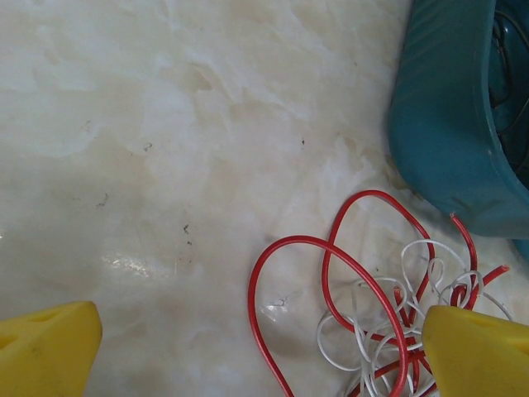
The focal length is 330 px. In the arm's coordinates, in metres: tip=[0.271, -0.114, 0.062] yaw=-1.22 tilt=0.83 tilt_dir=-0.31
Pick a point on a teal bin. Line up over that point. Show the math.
Teal bin: pixel (449, 153)
Going straight down, the gripper lands at: (195, 300)
Error right in the picture ≈ 0.118 m
Error up in the picture ≈ 0.073 m
Picture right, in the arm's axes = (cos(yaw), sin(yaw)) = (cos(-1.22), sin(-1.22)) = (0.344, -0.939)
Picture up, in the arm's axes = (-sin(yaw), cos(yaw)) = (0.939, 0.344)
Move = error right × picture right + error up × picture up = 0.118 × (0.344, -0.939) + 0.073 × (0.939, 0.344) = (0.109, -0.086) m
New position = tip + move = (0.271, -0.114) + (0.109, -0.086) = (0.380, -0.200) m
Length of the move = √(0.109² + (-0.086)²) = 0.139 m
Lined up already (within 0.02 m)? 0.139 ≥ 0.02, so no
